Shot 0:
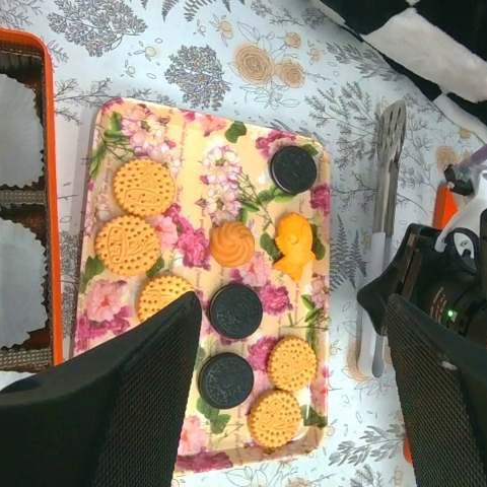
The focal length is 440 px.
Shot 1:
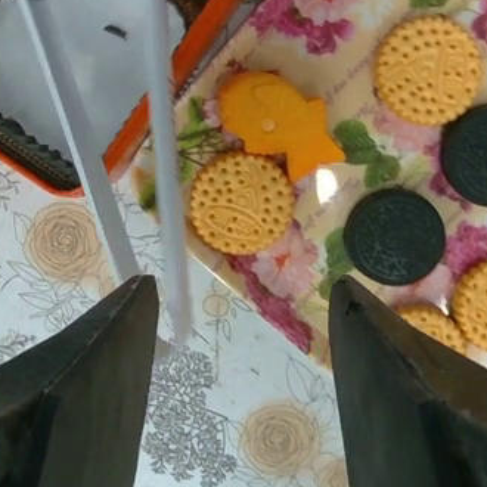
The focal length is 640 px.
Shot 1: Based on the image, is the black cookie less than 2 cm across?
No

